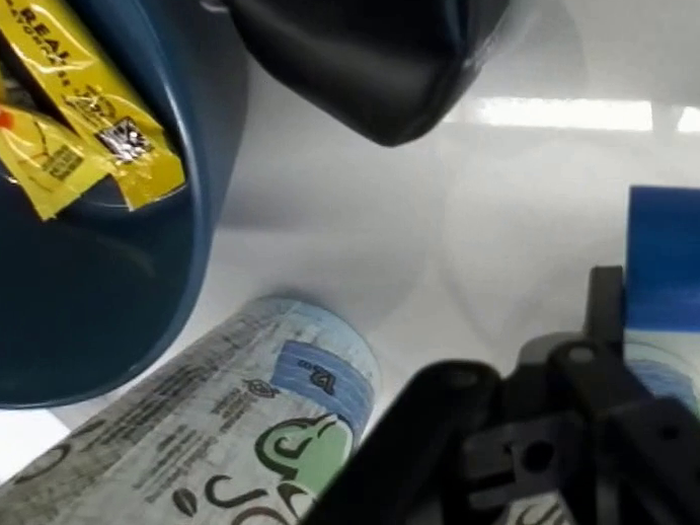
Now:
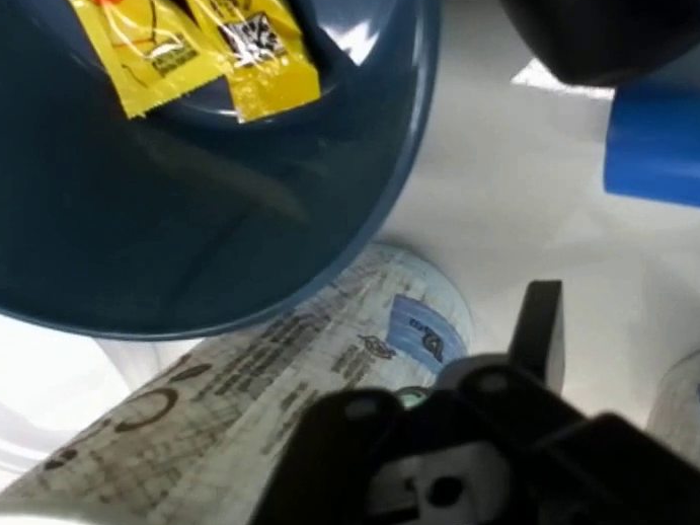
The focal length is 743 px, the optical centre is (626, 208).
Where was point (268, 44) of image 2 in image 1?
[138, 142]
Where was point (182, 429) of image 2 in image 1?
[67, 475]
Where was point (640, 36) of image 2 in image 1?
[366, 100]
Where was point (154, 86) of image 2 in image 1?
[58, 191]
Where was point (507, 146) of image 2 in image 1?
[361, 198]
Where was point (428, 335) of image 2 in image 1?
[316, 373]
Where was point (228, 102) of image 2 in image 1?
[119, 195]
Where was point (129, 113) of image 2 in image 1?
[43, 216]
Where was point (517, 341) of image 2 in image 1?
on the gripper
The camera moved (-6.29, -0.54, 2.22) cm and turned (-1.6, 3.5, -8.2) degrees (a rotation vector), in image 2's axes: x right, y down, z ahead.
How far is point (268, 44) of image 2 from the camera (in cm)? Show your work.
Same point in image 1: (138, 142)
Lens distortion: small
Corrected for the turn = (138, 142) rotated by (1.6, -3.5, 8.2) degrees = (85, 42)
Parallax in x = 85 - 268 = -183 px
Pixels from centre = 85 - 626 = -541 px
Depth = (focal length * move right - pixels from centre * move ahead) / parallax = (743 * (-6.29) - (-541) * 2.22) / (-183) = (-4673.47 - (-1201.02)) / (-183) = -3472.45 / (-183) = 19.0 cm
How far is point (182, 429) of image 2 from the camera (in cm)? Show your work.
Same point in image 1: (67, 475)
Lens distortion: small
Corrected for the turn = (67, 475) rotated by (1.6, -3.5, 8.2) degrees = (-35, 376)
Parallax in x = -35 - 182 = -217 px
Pixels from centre = -35 - 626 = -661 px
Depth = (focal length * move right - pixels from centre * move ahead) / parallax = (743 * (-6.29) - (-661) * 2.22) / (-217) = (-4673.47 - (-1467.42)) / (-217) = -3206.05 / (-217) = 14.8 cm
